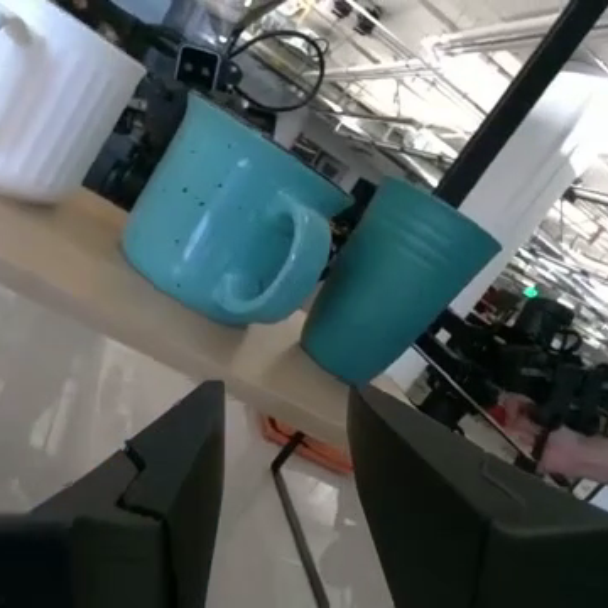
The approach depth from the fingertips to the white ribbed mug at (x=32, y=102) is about 178 mm.
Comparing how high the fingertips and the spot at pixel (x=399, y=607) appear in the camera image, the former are higher.
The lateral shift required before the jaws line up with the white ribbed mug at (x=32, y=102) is 108 mm to the left.
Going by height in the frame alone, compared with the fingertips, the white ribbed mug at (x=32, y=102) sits higher.
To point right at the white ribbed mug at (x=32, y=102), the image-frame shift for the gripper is up.
